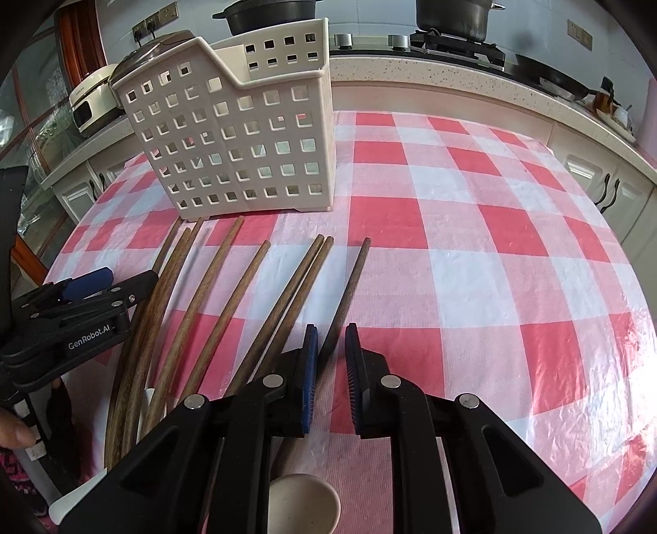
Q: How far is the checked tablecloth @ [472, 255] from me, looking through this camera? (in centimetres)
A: Roughly 15.8 centimeters
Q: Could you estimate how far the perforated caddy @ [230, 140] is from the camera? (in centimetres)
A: Roughly 14.2 centimeters
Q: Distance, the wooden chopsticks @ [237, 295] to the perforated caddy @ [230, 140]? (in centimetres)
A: Roughly 10.3 centimeters
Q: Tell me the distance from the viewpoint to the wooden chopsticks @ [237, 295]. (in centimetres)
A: Roughly 15.2 centimeters
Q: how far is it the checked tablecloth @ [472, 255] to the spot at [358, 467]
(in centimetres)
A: Roughly 15.0 centimeters
